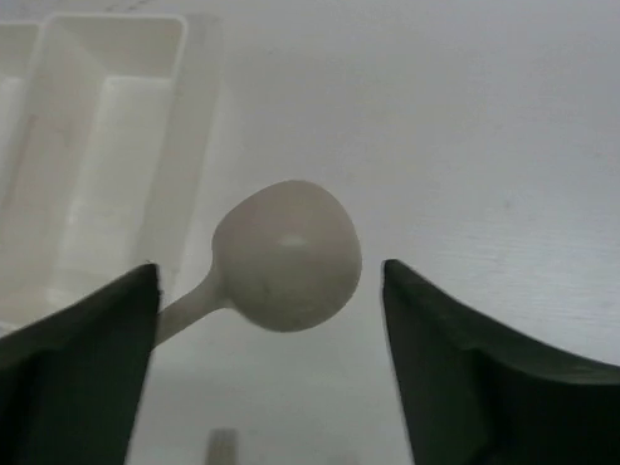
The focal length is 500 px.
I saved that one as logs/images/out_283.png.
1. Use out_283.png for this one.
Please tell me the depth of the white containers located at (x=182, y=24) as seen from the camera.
38.3 cm
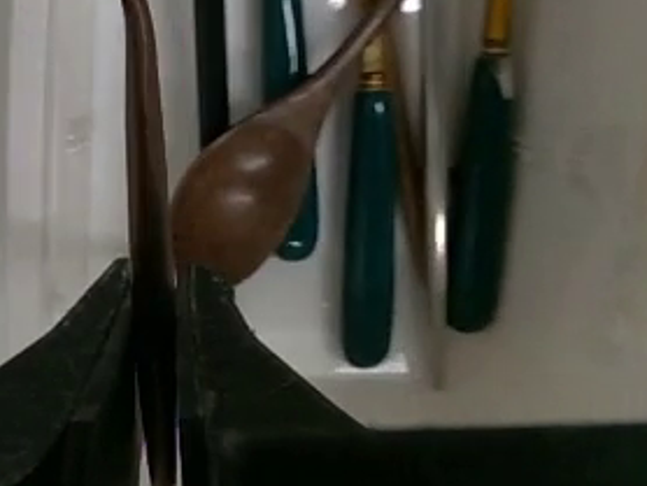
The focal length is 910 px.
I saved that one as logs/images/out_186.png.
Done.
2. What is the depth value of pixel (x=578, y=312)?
23.9 cm
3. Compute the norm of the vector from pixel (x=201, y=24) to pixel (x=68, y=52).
3.8 cm
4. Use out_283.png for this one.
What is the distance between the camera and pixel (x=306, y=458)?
38.7 cm
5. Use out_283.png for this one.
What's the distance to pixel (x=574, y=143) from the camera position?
38.9 cm
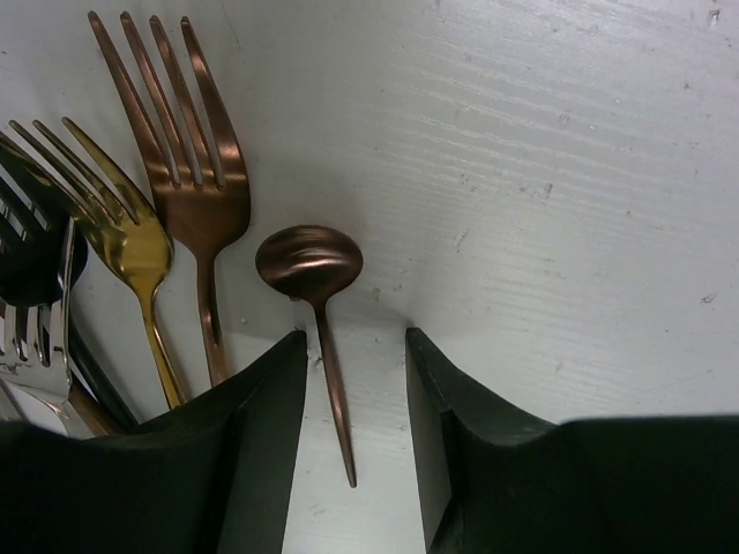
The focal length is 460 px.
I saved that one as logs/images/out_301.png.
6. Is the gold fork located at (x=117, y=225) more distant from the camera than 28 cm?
no
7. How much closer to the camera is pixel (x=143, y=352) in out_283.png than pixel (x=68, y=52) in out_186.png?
10.9 cm
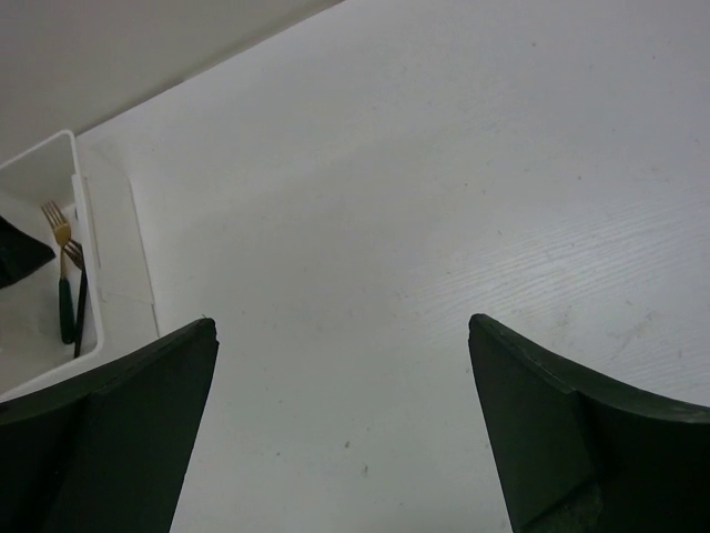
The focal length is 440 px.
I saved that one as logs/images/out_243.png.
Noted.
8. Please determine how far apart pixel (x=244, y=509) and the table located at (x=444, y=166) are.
38.5 cm
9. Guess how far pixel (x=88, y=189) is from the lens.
46.6 cm
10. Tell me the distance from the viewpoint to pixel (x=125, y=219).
51.3 cm
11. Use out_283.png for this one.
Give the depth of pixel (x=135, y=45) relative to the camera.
43.3 cm
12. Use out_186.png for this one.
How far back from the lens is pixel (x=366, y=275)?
27.0 cm
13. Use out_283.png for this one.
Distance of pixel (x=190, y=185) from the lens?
43.6 cm
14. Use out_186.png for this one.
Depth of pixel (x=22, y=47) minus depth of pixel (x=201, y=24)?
-7.6 cm
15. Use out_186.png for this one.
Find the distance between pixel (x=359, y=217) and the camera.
26.4 cm
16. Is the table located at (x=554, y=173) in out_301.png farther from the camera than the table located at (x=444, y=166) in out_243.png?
no
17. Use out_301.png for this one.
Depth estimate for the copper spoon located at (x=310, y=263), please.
12.8 cm
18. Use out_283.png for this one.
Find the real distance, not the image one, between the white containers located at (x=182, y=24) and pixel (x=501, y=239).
30.1 cm
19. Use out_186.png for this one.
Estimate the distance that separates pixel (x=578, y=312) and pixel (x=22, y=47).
15.0 cm
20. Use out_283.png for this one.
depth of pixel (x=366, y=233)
41.1 cm
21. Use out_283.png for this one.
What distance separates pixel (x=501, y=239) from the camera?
38.7 cm
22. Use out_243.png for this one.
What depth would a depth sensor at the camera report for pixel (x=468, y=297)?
40.1 cm
